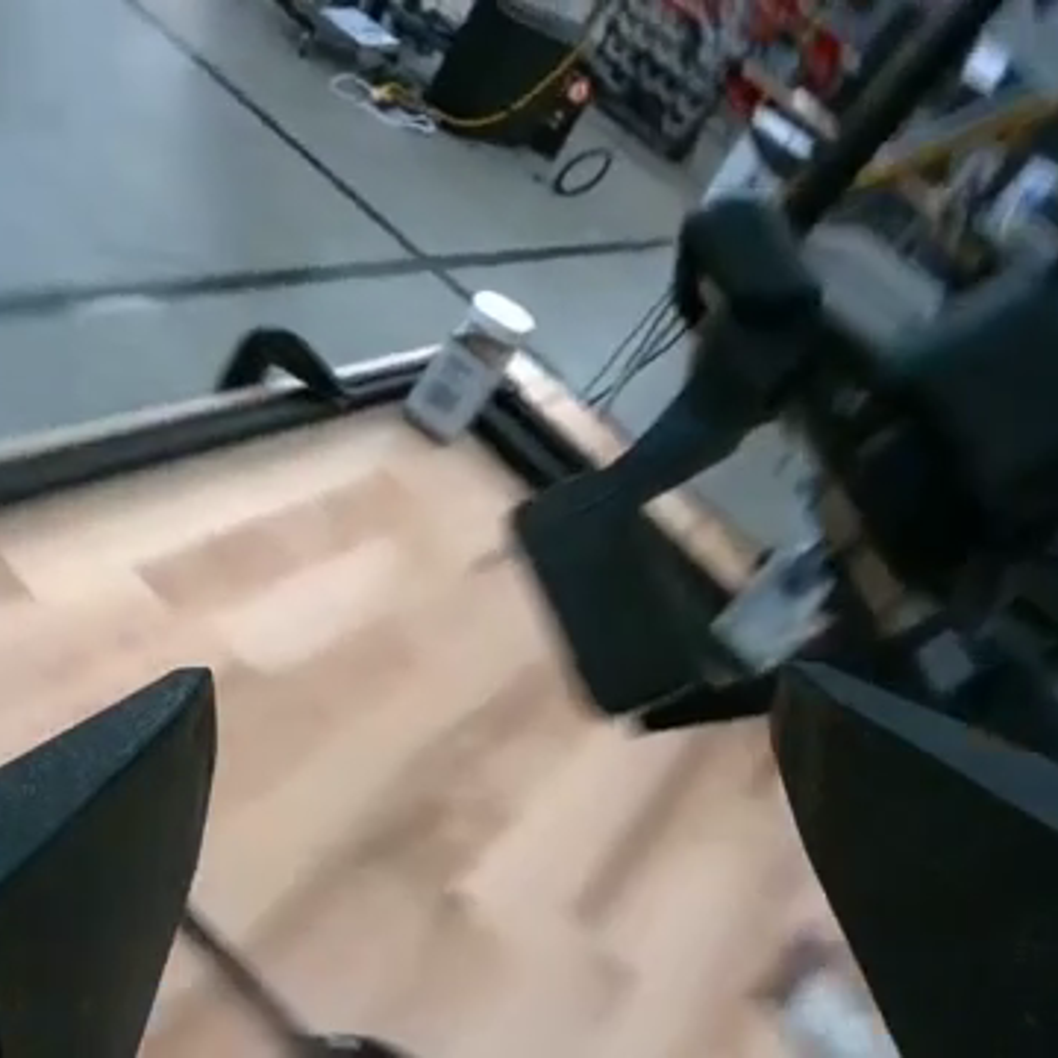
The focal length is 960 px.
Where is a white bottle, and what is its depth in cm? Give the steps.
Location: (465, 371)
Opposite edges: (425, 431), (512, 302)
Size in the image = √((512 - 425)² + (431 - 302)²) = 156 px
Real size ≈ 11.2 cm
Distance = focal length × real size / size in the image = 960 × 11.2 / 156 = 68.9 cm
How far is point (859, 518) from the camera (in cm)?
25.6
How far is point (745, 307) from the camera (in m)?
0.26
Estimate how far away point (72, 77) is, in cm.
294.9
